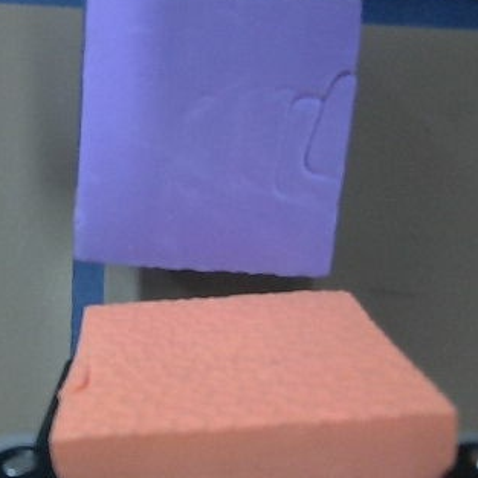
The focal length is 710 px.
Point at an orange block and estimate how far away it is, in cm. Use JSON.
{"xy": [245, 442], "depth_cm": 10.6}
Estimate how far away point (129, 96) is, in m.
0.153
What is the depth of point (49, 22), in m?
0.210
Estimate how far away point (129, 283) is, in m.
0.218
